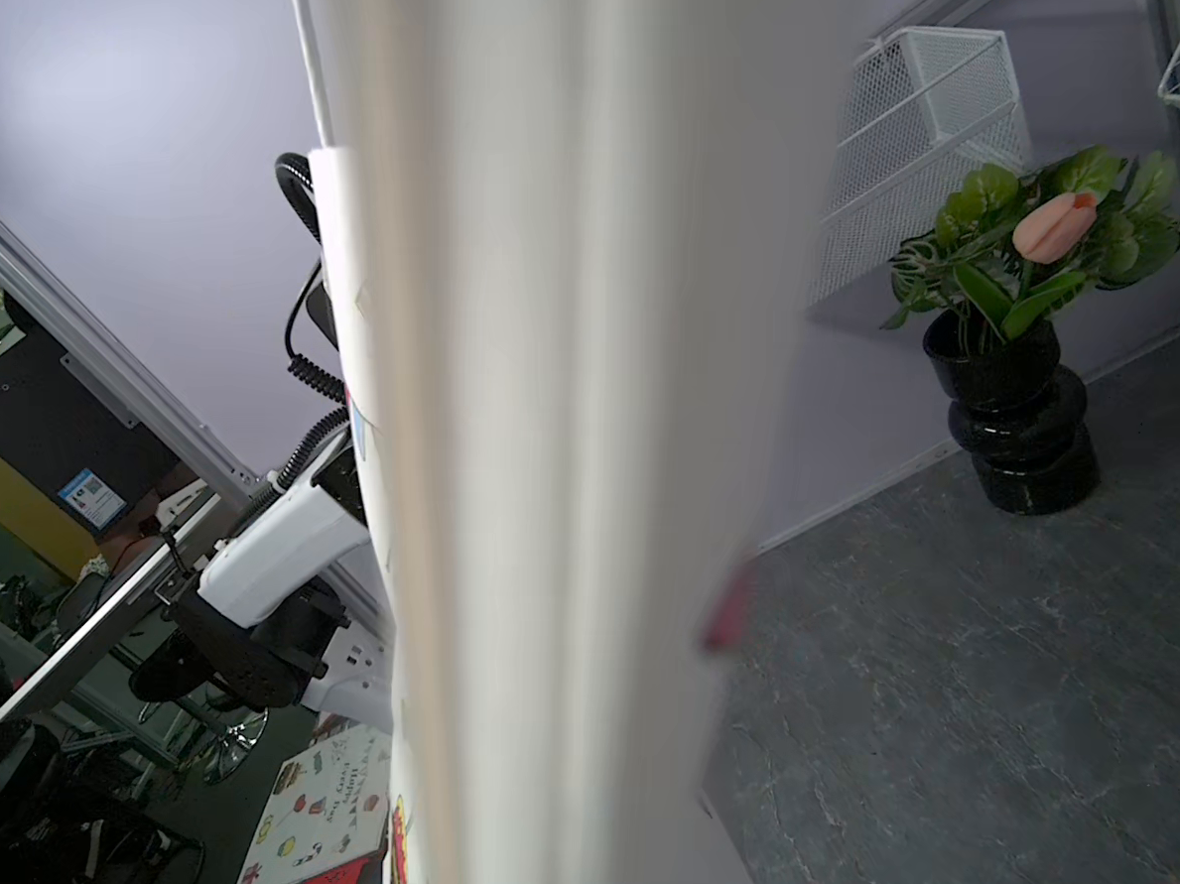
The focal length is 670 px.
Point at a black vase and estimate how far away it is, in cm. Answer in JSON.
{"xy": [1018, 396], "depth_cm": 56.0}
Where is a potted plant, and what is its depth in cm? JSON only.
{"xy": [1031, 238], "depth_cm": 44.5}
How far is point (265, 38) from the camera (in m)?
0.605
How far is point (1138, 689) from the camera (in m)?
0.479
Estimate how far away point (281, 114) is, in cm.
63.7
